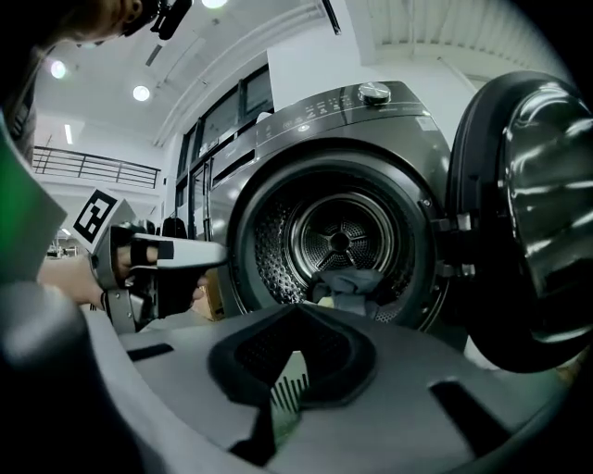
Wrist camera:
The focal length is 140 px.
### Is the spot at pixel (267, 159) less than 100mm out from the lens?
No.

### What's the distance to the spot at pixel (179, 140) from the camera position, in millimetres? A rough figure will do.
Around 2950mm.

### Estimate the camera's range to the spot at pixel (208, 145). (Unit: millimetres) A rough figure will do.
Around 2311mm.

